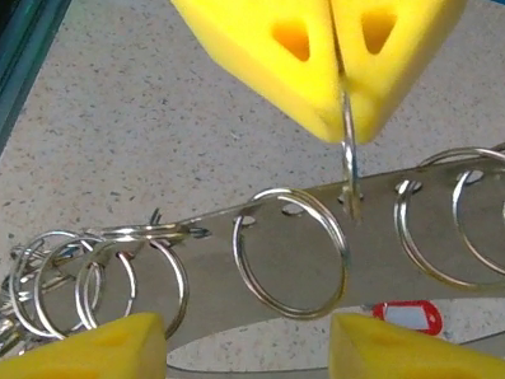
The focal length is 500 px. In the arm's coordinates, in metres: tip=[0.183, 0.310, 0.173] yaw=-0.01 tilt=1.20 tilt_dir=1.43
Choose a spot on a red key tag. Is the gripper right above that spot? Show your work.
Red key tag: at (408, 314)
Where the gripper would land: below the picture
Error right in the picture ≈ 0.156 m
Error up in the picture ≈ 0.088 m
Picture right, in the arm's axes = (cos(yaw), sin(yaw)) = (cos(-0.01), sin(-0.01)) = (1.000, -0.010)
Picture up, in the arm's axes = (-sin(yaw), cos(yaw)) = (0.010, 1.000)
Move = error right × picture right + error up × picture up = 0.156 × (1.000, -0.010) + 0.088 × (0.010, 1.000) = (0.157, 0.086) m
New position = tip + move = (0.183, 0.310) + (0.157, 0.086) = (0.340, 0.396) m
Length of the move = √(0.157² + 0.086²) = 0.179 m
Lined up (within 0.02 m)? 0.179 ≥ 0.02, so no
